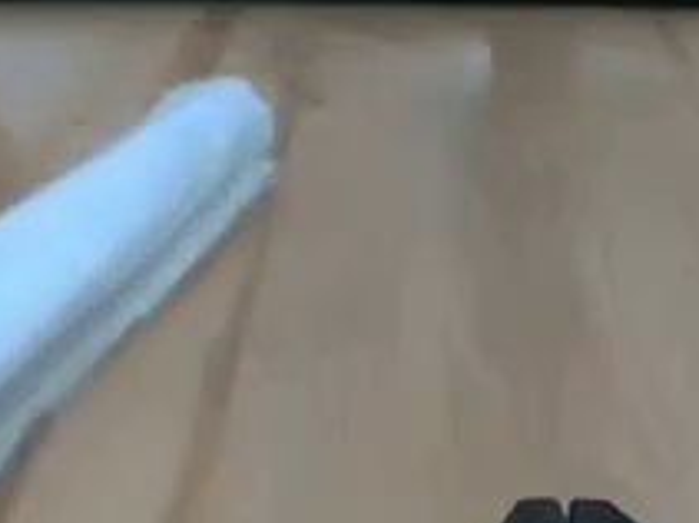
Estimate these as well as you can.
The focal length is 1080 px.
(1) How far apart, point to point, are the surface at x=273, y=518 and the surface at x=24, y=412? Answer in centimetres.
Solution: 8.2 cm.
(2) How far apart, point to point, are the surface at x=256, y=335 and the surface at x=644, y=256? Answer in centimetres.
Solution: 13.9 cm.
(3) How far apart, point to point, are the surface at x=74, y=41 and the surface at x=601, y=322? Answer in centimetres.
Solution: 35.6 cm.
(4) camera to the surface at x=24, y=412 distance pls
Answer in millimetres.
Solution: 304 mm.
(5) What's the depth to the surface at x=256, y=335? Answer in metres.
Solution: 0.337 m.
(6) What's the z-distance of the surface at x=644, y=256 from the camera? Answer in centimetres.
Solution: 37.2 cm.
